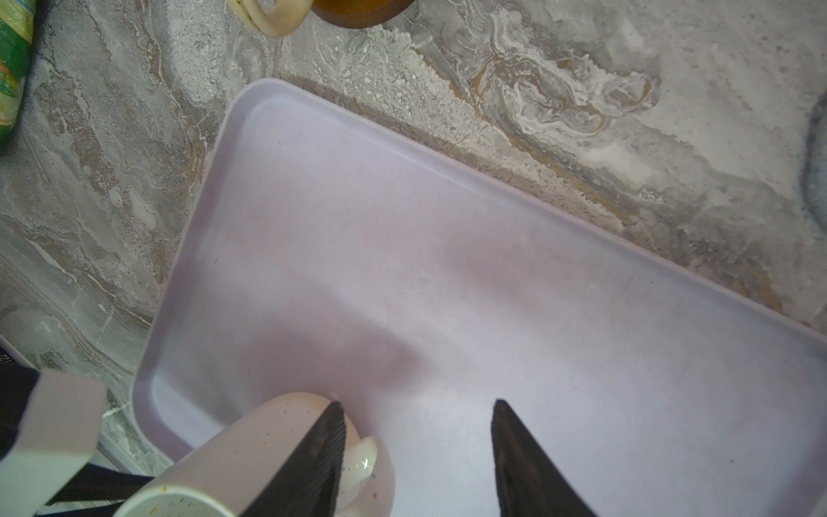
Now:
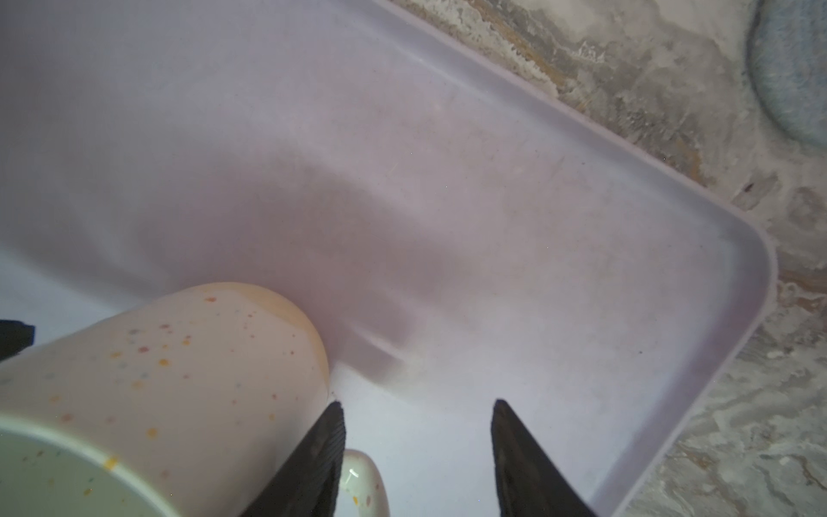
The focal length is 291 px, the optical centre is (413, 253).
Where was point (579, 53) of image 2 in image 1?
[639, 197]
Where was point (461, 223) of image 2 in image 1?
[544, 326]
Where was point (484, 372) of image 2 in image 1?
[568, 460]
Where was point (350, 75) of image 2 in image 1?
[457, 217]
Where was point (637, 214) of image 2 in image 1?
[709, 327]
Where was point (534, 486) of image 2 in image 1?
on the gripper
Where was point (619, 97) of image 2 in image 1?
[680, 229]
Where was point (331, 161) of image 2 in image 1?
[440, 275]
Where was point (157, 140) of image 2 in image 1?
[324, 259]
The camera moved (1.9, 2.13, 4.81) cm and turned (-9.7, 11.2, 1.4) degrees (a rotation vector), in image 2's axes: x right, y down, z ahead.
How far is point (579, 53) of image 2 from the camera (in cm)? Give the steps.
Same point in image 1: (639, 197)
Lens distortion: small, but non-square pixels can throw off triangulation
Depth by eye ≈ 12.7 cm
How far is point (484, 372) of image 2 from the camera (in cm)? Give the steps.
Same point in image 1: (568, 460)
Lens distortion: small, but non-square pixels can throw off triangulation
Depth by eye ≈ 15.2 cm
